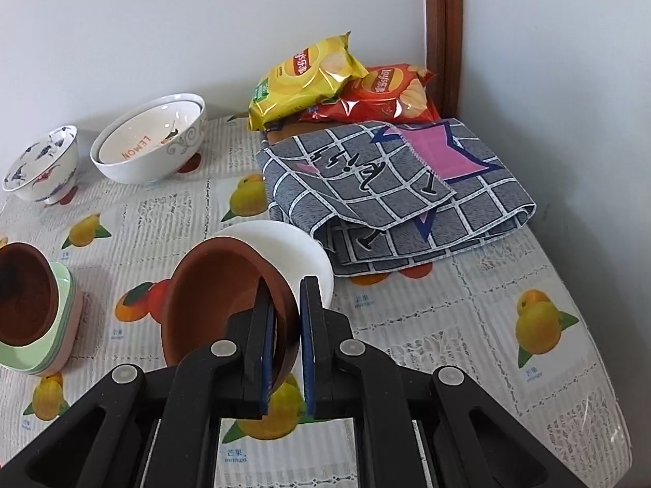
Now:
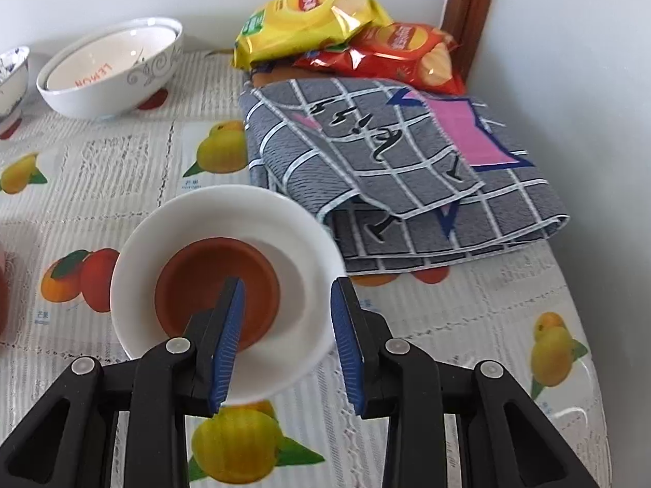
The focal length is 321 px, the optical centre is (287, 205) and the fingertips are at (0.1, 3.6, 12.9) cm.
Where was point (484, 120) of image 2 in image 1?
[456, 139]
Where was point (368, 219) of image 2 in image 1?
[359, 234]
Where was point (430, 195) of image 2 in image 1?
[406, 209]
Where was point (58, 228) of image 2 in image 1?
[125, 268]
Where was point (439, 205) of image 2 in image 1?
[413, 216]
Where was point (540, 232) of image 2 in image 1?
[511, 223]
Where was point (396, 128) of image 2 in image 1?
[379, 161]
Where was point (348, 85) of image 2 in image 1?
[338, 133]
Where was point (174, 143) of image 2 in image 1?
[211, 197]
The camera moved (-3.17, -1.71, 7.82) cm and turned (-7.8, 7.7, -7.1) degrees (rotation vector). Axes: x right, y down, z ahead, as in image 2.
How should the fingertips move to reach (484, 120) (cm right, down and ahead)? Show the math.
Match in image 1: (456, 139)
Lens distortion: too large to triangulate
Depth ≈ 26.7 cm
Right of the camera ≈ 19.5 cm
Down from the camera ≈ -8.4 cm
Offset = (right, down, depth) - fingertips = (19.5, -8.4, 26.7) - (0.1, 3.6, 12.9) = (19.4, -12.0, 13.8) cm
Would closing now pinch that exact spot? no
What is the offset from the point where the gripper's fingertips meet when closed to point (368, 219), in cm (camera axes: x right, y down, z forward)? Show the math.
Match in image 1: (359, 234)
Lens distortion: small
Without the rotation = (359, 234) rotated by (7.8, -7.7, 7.1) degrees = (313, 196)
Parallax in x = 313 - 368 = -55 px
Pixels from centre = 313 - 287 = 26 px
Depth = (focal length × move right - pixels from centre × move ahead) / parallax = (321 × (-3.17) - 26 × 7.82) / (-55) = (-1017.57 - 203.32) / (-55) = -1220.89 / (-55) = 22.2 cm
Right of the camera = (x - centre x) × depth / focal length = (368 - 287) × 22.2 / 321 = 5.6 cm
Down from the camera = (y - centre y) × depth / focal length = (219 - 205) × 22.2 / 321 = 1.0 cm
Offset = (right, down, depth) - fingertips = (5.6, 1.0, 22.2) - (0.1, 3.6, 12.9) = (5.5, -2.6, 9.3) cm
Would closing now pinch that exact spot? no
